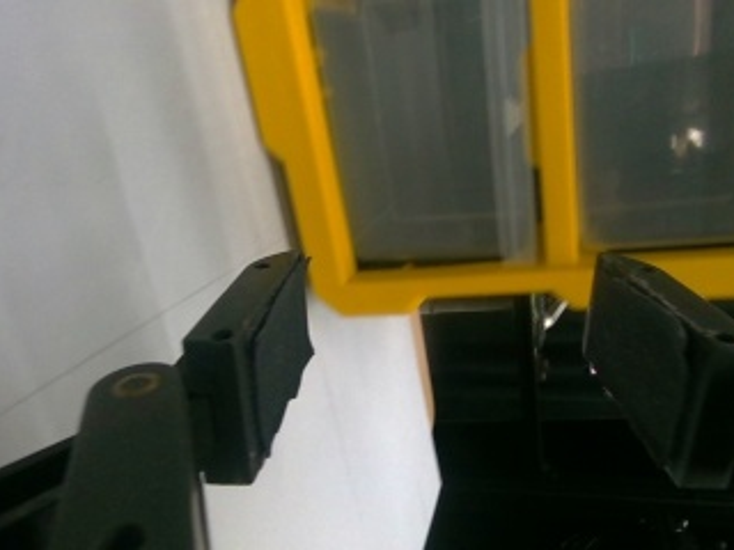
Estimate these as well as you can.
Looking at pixel (x=455, y=466) and pixel (x=381, y=150), the one further back is pixel (x=455, y=466).
The estimated depth of pixel (x=262, y=223) from the camera is 205 mm.
The depth of pixel (x=290, y=470) is 213 mm.
Pixel (x=297, y=182) has a depth from the camera of 206 mm.
Pixel (x=512, y=454) lies at roughly 1251 mm from the camera.
Pixel (x=14, y=246) appears at a camera distance of 114 mm.
